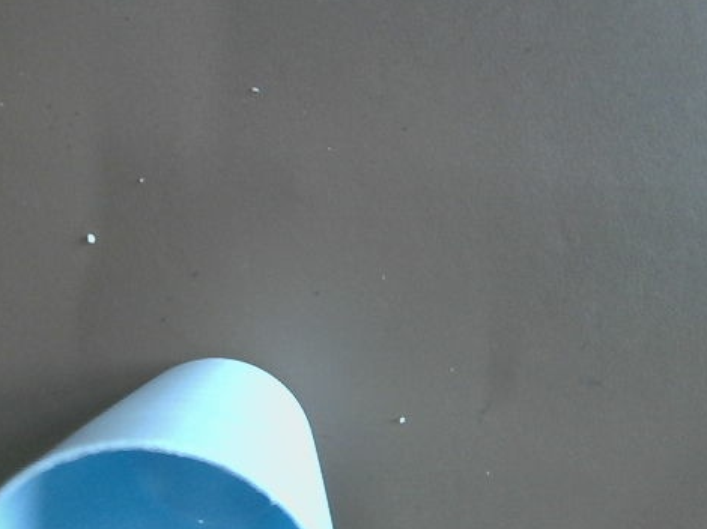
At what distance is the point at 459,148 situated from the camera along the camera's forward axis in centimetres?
20.0

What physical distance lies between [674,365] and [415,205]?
9.0 centimetres

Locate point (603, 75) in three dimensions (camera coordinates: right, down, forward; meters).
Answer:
(0.070, -0.053, 0.198)

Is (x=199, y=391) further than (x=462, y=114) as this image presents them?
No

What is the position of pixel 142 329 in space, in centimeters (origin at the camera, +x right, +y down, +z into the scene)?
(-6.4, 2.0, 20.8)

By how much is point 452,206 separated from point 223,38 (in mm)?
81

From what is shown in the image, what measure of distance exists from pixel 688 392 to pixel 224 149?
155 millimetres

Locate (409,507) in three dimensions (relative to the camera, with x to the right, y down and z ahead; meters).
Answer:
(0.017, 0.075, 0.220)

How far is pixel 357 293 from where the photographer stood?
207mm

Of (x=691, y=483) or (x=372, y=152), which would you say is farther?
(x=691, y=483)

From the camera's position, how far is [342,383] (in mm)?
212

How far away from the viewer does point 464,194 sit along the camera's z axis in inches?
7.98

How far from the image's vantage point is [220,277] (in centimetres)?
20.5

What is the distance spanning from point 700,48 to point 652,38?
0.014m

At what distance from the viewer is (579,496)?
220 mm

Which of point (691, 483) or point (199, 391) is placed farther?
point (691, 483)

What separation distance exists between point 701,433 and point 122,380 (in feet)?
0.576

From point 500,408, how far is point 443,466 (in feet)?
0.083

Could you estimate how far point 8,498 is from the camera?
0.131 m

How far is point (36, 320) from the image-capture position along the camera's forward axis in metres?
0.207

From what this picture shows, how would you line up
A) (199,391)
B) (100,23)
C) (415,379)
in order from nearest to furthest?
1. (199,391)
2. (100,23)
3. (415,379)

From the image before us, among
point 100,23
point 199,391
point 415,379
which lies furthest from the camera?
point 415,379

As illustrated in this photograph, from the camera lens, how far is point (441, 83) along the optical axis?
0.646ft
